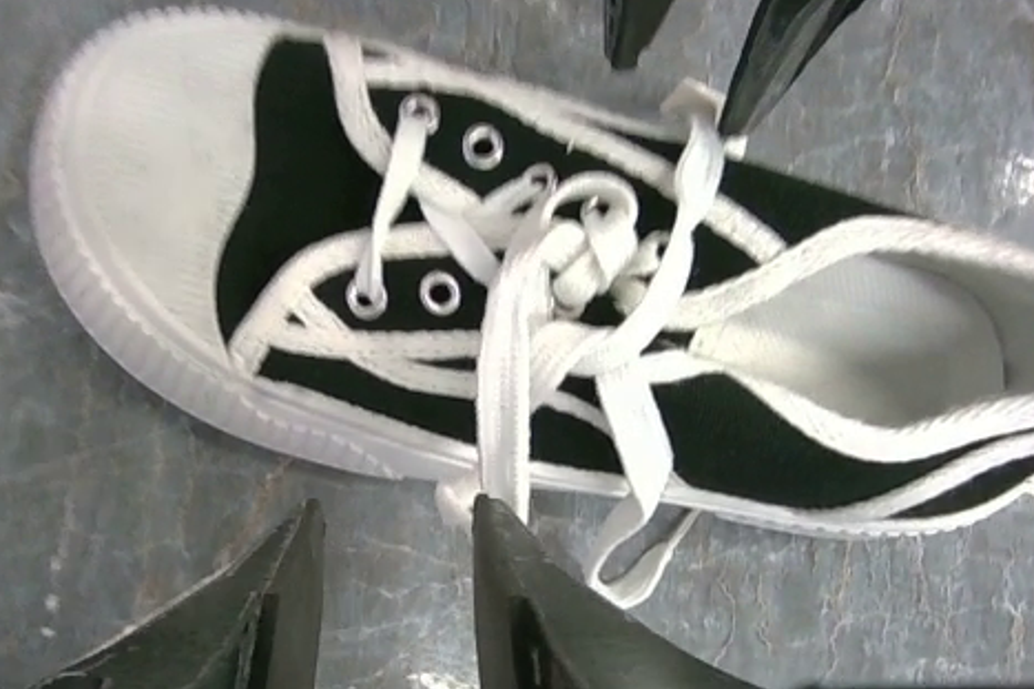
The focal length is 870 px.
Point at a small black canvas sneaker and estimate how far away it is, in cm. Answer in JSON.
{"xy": [381, 260], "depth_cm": 18.6}
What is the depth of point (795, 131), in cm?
25.0
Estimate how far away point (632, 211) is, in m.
0.164
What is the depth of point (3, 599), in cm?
21.3
